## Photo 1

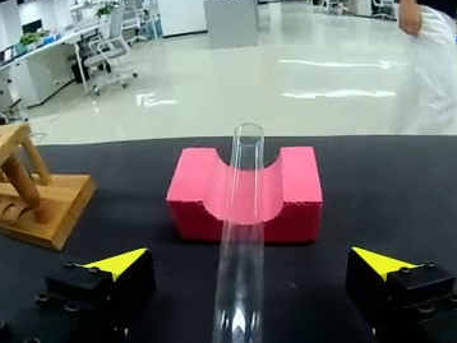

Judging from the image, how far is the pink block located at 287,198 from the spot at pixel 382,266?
61 mm.
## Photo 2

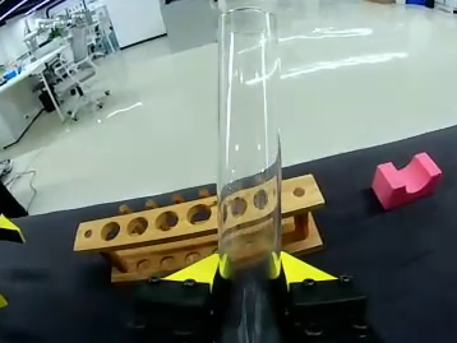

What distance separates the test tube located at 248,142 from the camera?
99 mm.
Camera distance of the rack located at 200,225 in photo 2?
221 mm.
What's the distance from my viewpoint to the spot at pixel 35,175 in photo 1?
205 mm.
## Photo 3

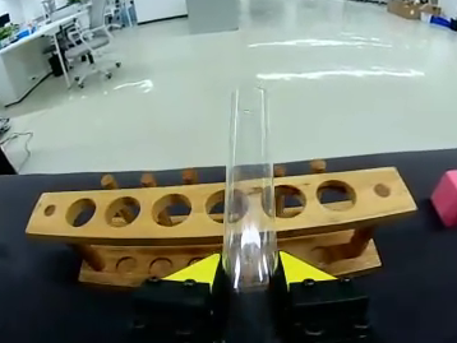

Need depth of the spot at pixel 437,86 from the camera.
2005 mm.
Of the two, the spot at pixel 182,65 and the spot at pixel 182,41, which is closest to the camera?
The spot at pixel 182,65.
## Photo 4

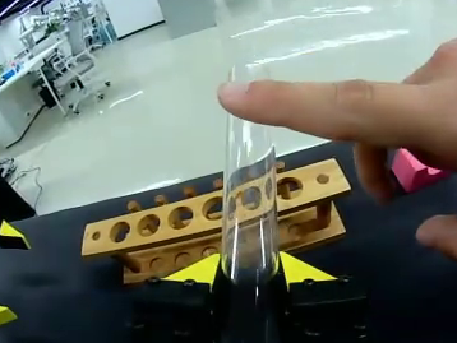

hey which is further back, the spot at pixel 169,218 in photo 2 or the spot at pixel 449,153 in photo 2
The spot at pixel 449,153 in photo 2.
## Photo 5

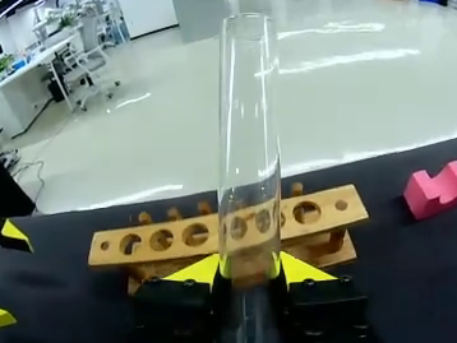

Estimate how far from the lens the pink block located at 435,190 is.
228 mm.
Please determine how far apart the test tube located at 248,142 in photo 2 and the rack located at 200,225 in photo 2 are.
138 mm.
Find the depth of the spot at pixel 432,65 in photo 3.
2360 mm.
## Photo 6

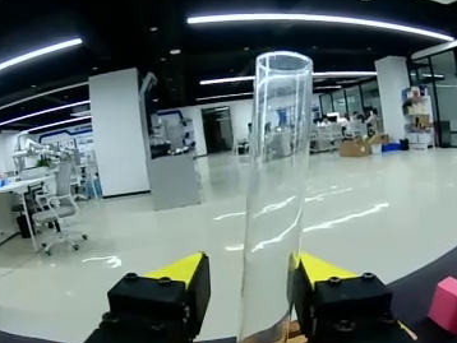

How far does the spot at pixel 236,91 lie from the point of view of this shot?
5663 mm.
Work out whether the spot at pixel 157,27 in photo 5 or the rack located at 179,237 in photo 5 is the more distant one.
The spot at pixel 157,27 in photo 5.
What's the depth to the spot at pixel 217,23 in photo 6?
3881 mm.
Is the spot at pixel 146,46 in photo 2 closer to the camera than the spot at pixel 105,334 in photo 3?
No.
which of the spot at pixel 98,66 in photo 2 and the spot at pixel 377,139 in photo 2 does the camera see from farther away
The spot at pixel 98,66 in photo 2.
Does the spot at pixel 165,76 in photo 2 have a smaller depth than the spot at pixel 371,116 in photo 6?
Yes.
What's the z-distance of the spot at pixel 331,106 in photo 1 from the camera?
1925 mm.
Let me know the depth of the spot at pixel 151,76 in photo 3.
2441 mm.
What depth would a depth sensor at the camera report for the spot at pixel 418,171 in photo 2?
269 mm.
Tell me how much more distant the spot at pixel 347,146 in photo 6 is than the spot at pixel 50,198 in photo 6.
3042 mm.
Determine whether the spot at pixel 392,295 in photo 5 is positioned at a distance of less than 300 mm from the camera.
Yes.
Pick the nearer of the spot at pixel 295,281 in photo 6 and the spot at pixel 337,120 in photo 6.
The spot at pixel 295,281 in photo 6.
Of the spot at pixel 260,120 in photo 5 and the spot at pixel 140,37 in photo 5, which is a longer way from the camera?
The spot at pixel 140,37 in photo 5.
